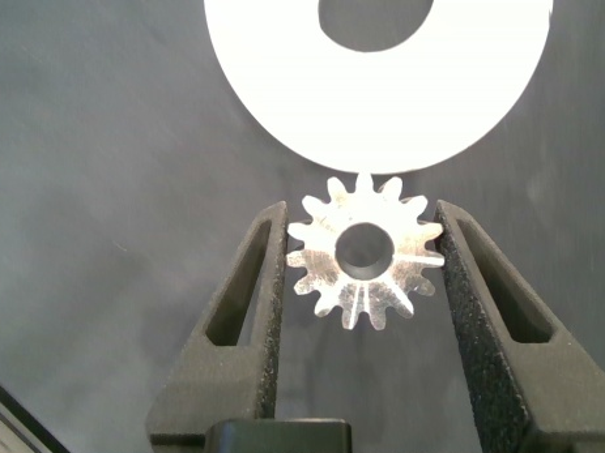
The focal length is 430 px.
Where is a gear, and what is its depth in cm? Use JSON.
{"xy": [371, 287], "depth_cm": 11.1}
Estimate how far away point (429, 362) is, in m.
0.20
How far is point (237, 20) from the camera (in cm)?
17.3
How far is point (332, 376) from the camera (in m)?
0.21
